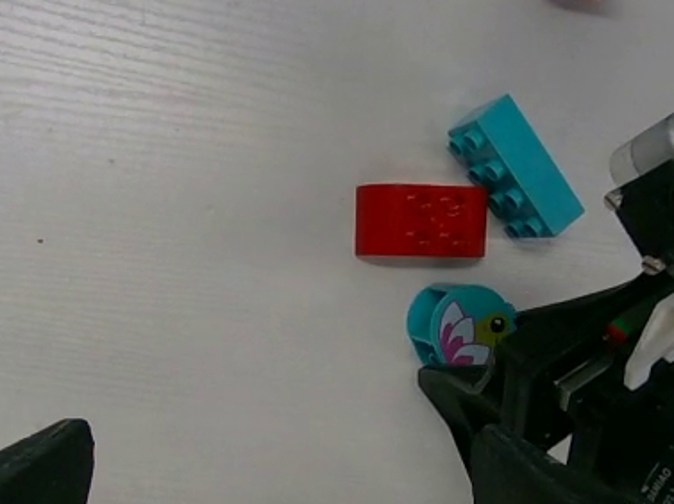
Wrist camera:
Question: Could you tell me the width of the cyan lego near 497,145 (mm)? Format: JSON
Answer: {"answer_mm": 30}

Question: How long is the cyan lego near 497,145, as best you can tell (mm)? Format: JSON
Answer: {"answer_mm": 63}

Question: Next: overall length of the red lego near 403,220. (Unit: mm) Format: JSON
Answer: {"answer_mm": 59}

Question: To grasp the red lego near 403,220, what opening width is needed (mm)? Format: JSON
Answer: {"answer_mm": 30}

Question: Measure the straight-line distance from the red lego near 403,220 to the cyan lego near 497,145. (Unit: mm) Format: JSON
Answer: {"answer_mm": 50}

